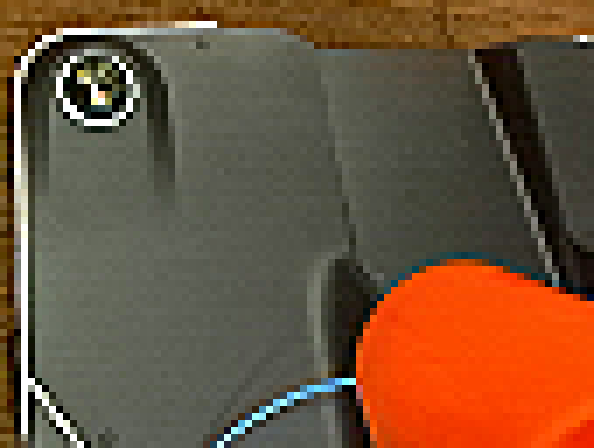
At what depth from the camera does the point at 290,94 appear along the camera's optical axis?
489mm

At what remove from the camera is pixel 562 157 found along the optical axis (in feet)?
1.81

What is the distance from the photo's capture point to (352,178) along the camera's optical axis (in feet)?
1.72

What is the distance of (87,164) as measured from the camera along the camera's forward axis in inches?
17.09

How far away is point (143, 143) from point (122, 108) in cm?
2.8

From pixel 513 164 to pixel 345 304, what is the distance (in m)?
0.23

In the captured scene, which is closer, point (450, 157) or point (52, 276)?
point (52, 276)

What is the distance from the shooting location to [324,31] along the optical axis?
67.4 centimetres

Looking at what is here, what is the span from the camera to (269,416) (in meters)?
0.41

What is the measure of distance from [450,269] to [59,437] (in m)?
0.30

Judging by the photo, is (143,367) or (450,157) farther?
(450,157)

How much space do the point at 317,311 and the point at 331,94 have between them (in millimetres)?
209

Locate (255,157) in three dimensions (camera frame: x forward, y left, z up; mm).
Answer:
(466, 31, 49)

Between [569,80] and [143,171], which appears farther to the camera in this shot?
[569,80]

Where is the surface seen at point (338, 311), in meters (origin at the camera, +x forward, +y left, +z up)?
(0.444, -0.029, -0.061)

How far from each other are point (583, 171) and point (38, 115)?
0.45 m

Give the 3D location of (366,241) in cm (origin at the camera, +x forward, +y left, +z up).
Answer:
(50.5, -5.5, -1.4)

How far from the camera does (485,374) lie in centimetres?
13.3

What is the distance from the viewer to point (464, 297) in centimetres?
16.4

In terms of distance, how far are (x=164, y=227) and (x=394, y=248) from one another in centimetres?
18.6

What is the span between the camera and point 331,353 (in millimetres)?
434
